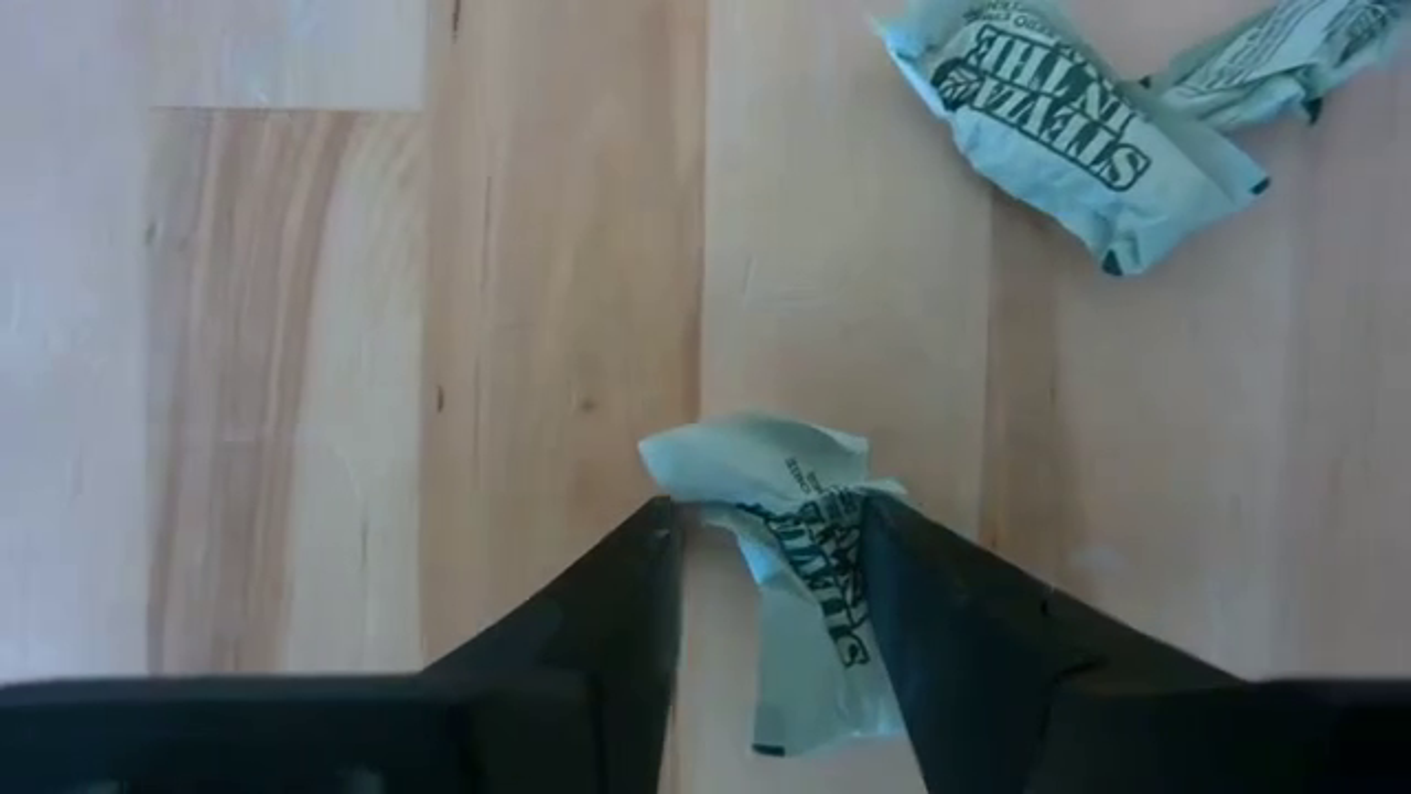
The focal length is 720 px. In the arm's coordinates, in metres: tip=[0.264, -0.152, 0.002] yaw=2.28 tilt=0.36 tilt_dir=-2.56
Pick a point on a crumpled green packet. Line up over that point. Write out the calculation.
Crumpled green packet: pixel (799, 585)
Spot straight below the gripper: (778, 528)
Gap right in the image ≈ 0.003 m
Gap up in the image ≈ -0.008 m
Image right, in the arm's axes = (cos(yaw), sin(yaw)) = (cos(2.28), sin(2.28)) = (-0.651, 0.759)
Image up, in the arm's axes = (-sin(yaw), cos(yaw)) = (-0.759, -0.651)
Move = gap right · image right + gap up · image up = 0.003 · (-0.651, 0.759) + (-0.008) · (-0.759, -0.651) = (0.004, 0.007) m
New position = tip + move = (0.264, -0.152) + (0.004, 0.007) = (0.268, -0.145) m
Distance to move = √(0.004² + 0.007²) = 0.008 m
Lined up to begin with (within 0.02 m)? 0.008 < 0.02, so yes
